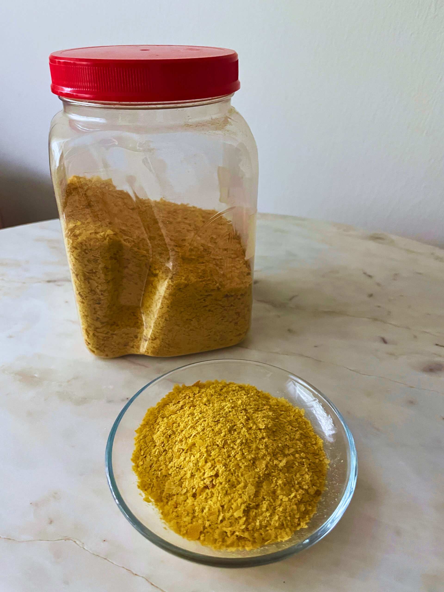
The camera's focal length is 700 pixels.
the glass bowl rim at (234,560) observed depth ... 32.8 centimeters
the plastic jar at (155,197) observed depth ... 43.5 centimeters
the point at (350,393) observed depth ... 44.8 centimeters
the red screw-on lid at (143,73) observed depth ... 37.3 centimeters
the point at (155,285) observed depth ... 45.1 centimeters
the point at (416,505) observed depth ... 37.5 centimeters
